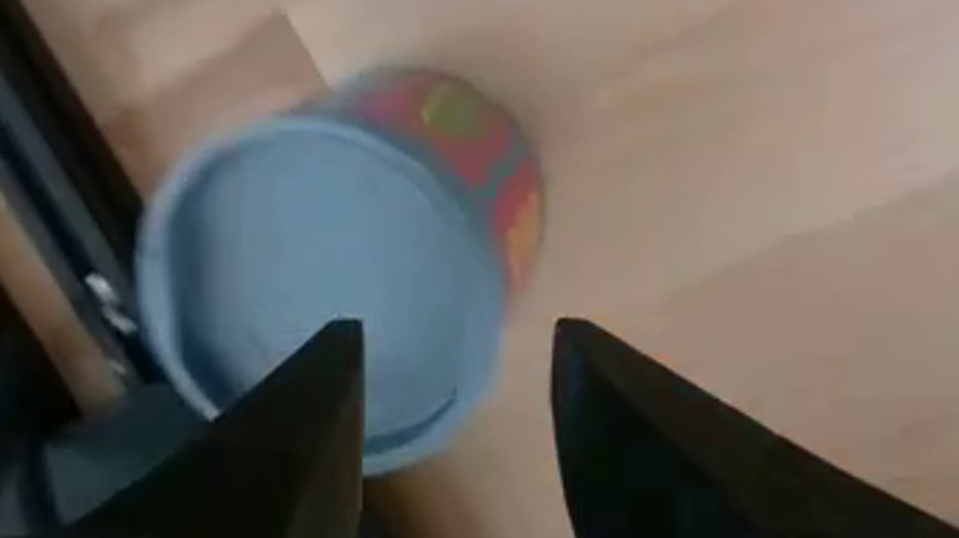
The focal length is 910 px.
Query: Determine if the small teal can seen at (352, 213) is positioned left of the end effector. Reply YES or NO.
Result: YES
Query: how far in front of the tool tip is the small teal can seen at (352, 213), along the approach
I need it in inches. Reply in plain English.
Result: 1.6 inches more.
